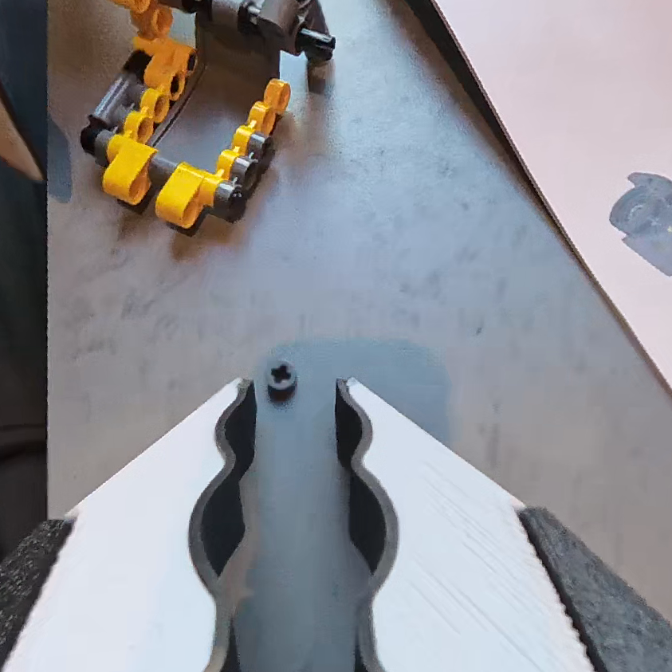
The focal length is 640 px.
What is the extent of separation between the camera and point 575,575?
82mm

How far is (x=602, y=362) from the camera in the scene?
0.155 m

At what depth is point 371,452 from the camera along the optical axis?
0.354 feet

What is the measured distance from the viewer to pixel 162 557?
0.269 ft

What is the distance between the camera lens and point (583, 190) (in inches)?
6.61

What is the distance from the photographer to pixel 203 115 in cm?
18.7

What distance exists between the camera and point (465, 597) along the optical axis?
7.8cm

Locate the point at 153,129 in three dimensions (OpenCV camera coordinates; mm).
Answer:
(-50, -52, 184)

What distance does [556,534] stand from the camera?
0.090 meters

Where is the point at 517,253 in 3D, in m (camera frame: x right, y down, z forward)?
(0.044, -0.017, 0.166)

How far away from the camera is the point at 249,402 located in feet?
0.432

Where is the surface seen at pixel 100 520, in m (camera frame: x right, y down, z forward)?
(-0.035, 0.028, 0.089)
